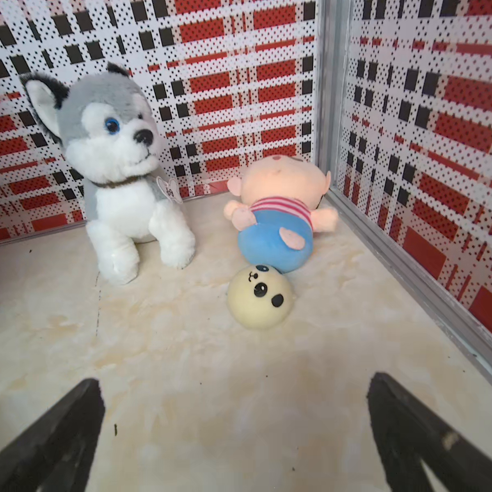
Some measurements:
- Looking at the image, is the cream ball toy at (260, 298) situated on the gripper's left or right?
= right
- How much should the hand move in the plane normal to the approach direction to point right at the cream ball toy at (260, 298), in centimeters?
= 2.7 right; 8.2 down
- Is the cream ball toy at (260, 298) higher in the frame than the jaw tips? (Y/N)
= Y.
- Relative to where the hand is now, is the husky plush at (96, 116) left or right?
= left
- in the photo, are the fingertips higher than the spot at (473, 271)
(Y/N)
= N.
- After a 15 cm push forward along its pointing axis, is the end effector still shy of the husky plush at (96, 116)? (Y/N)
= Y.
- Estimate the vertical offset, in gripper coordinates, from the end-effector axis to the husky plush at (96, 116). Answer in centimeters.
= 6.9 up
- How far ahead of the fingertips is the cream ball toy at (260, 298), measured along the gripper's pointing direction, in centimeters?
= 16.1
